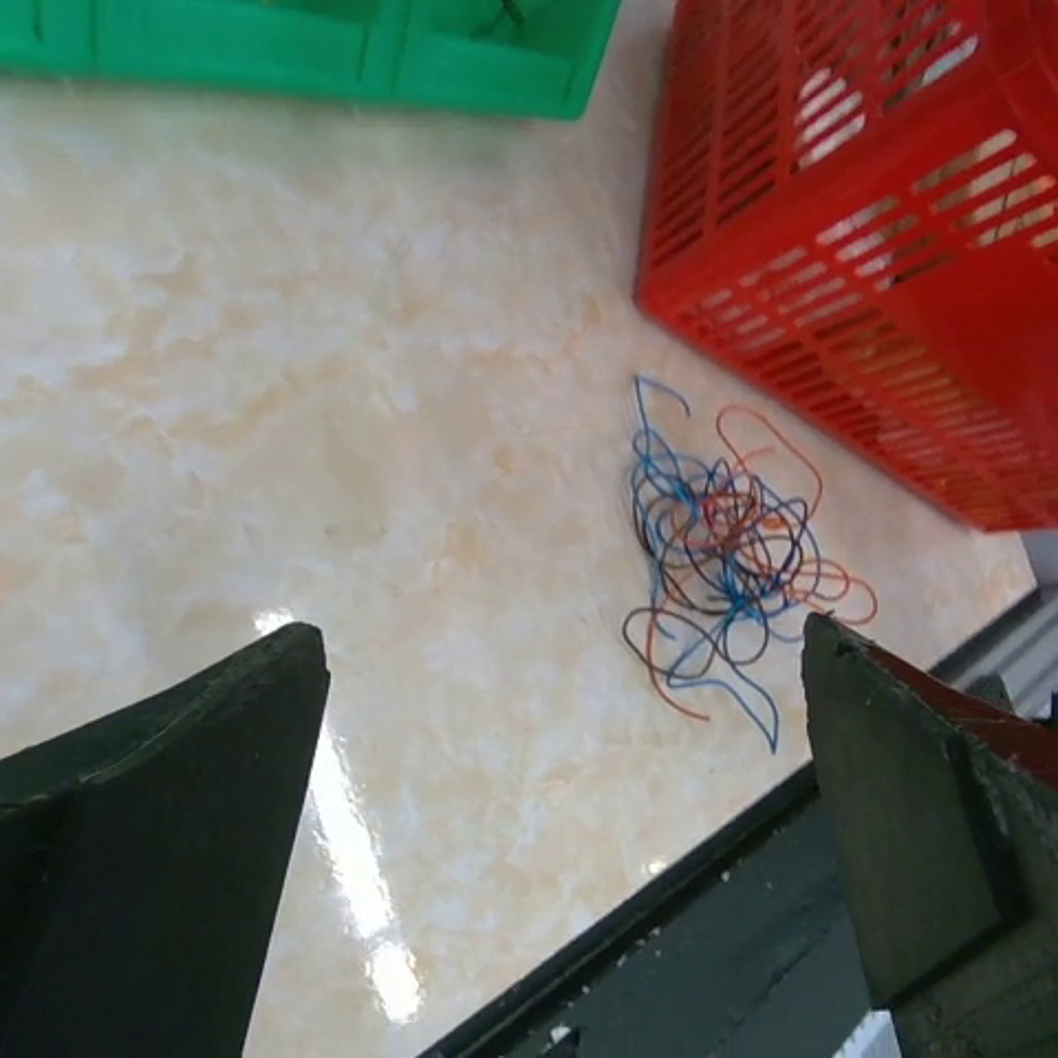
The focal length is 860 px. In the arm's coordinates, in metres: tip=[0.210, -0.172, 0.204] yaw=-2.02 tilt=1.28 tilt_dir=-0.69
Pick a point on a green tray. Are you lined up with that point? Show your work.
Green tray: at (490, 56)
Going straight down, the gripper lands at: (213, 729)
Error right in the picture ≈ 0.068 m
Error up in the picture ≈ 0.301 m
Picture right, in the arm's axes = (cos(yaw), sin(yaw)) = (cos(-2.02), sin(-2.02)) = (-0.434, -0.901)
Picture up, in the arm's axes = (-sin(yaw), cos(yaw)) = (0.901, -0.434)
Move = error right × picture right + error up × picture up = 0.068 × (-0.434, -0.901) + 0.301 × (0.901, -0.434) = (0.242, -0.192) m
Goal = tip + move = (0.210, -0.172) + (0.242, -0.192) = (0.452, -0.364) m
Distance to move = √(0.242² + (-0.192)²) = 0.309 m
Lined up (within 0.02 m)? 0.309 ≥ 0.02, so no
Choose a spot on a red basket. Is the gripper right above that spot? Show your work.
Red basket: at (951, 221)
Going straight down, the gripper lands at: (213, 729)
Error right in the picture ≈ 0.229 m
Error up in the picture ≈ 0.215 m
Picture right, in the arm's axes = (cos(yaw), sin(yaw)) = (cos(-2.02), sin(-2.02)) = (-0.434, -0.901)
Picture up, in the arm's axes = (-sin(yaw), cos(yaw)) = (0.901, -0.434)
Move = error right × picture right + error up × picture up = 0.229 × (-0.434, -0.901) + 0.215 × (0.901, -0.434) = (0.094, -0.300) m
Goal = tip + move = (0.210, -0.172) + (0.094, -0.300) = (0.304, -0.472) m
Distance to move = √(0.094² + (-0.300)²) = 0.314 m
Lined up (within 0.02 m)? 0.314 ≥ 0.02, so no
